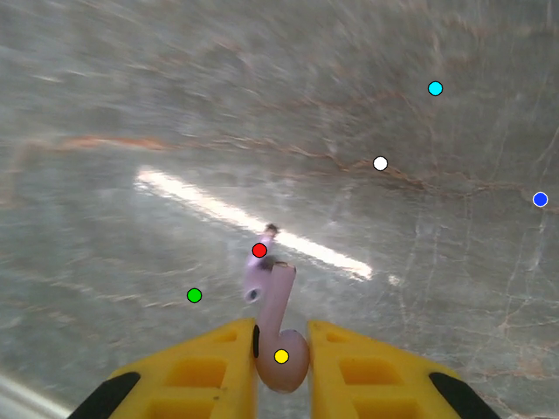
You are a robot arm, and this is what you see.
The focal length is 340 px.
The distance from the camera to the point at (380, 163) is 0.132 m.
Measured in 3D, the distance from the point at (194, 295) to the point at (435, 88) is 0.141 m.
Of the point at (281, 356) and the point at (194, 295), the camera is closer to the point at (281, 356).
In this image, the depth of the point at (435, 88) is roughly 0.120 m.
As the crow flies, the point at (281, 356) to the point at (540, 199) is 0.109 m.
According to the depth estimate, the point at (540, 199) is 0.123 m from the camera.
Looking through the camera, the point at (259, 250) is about 0.153 m away.
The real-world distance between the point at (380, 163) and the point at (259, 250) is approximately 0.064 m.
